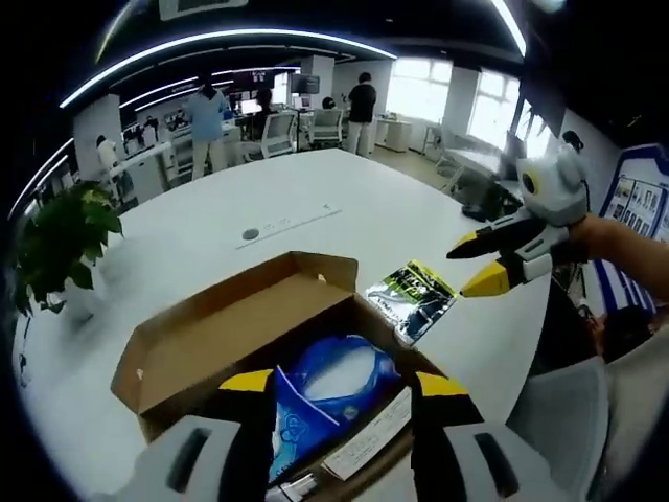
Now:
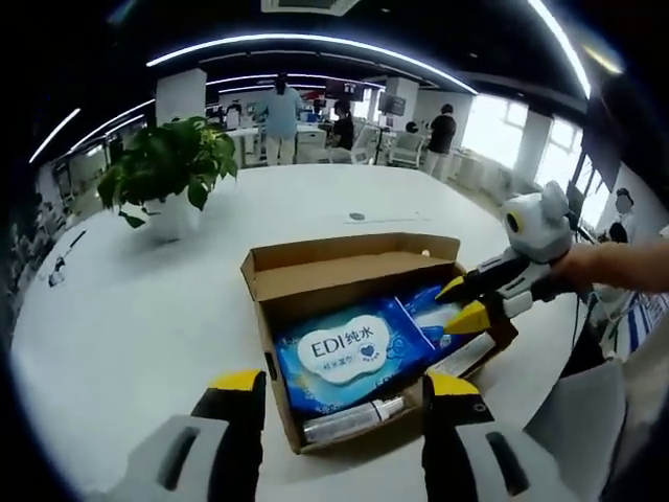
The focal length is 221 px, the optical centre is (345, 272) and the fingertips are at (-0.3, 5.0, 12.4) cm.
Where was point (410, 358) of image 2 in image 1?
[308, 440]
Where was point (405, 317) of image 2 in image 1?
[292, 392]
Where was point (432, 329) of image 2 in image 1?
[326, 403]
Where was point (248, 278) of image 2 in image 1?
[122, 386]
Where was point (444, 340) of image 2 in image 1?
[348, 412]
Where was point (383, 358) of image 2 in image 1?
[279, 442]
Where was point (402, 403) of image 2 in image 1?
[314, 481]
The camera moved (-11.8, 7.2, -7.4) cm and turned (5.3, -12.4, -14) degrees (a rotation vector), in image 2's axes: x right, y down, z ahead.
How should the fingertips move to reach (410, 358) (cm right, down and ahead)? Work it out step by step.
In image 1: (308, 440)
Lens distortion: too large to triangulate
Depth ~ 23.5 cm
Right of the camera ~ 7.5 cm
Down from the camera ~ 9.9 cm
From the fingertips = (right, down, depth) - fingertips = (7.5, 9.9, 23.5) - (-0.3, 5.0, 12.4) = (7.8, 4.9, 11.1) cm
Between the fingers? no
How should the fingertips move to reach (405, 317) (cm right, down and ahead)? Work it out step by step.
In image 1: (292, 392)
Lens distortion: too large to triangulate
Depth ~ 27.4 cm
Right of the camera ~ 7.7 cm
Down from the camera ~ 5.8 cm
From the fingertips = (right, down, depth) - fingertips = (7.7, 5.8, 27.4) - (-0.3, 5.0, 12.4) = (8.0, 0.8, 15.0) cm
Between the fingers? no
